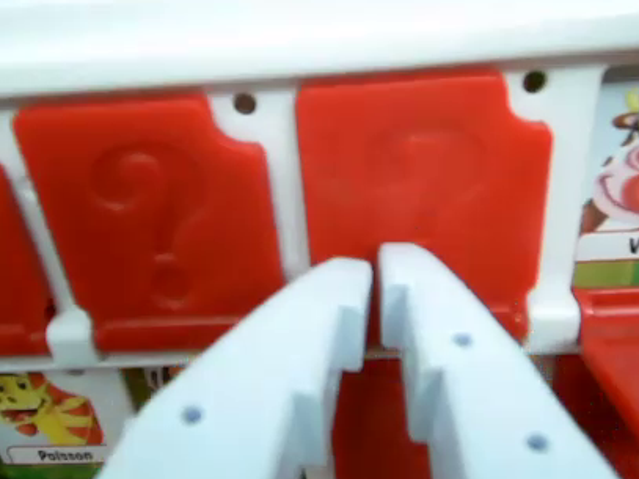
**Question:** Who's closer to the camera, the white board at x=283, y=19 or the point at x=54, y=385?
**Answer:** The white board at x=283, y=19

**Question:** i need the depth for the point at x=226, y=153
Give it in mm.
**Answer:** 62 millimeters

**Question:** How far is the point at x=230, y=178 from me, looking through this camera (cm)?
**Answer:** 6.4 centimeters

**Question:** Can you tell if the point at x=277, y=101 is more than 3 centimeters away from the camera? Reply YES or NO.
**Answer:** YES

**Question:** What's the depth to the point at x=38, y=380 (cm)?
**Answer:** 9.3 centimeters

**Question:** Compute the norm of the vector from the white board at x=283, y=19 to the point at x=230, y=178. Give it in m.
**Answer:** 0.019 meters

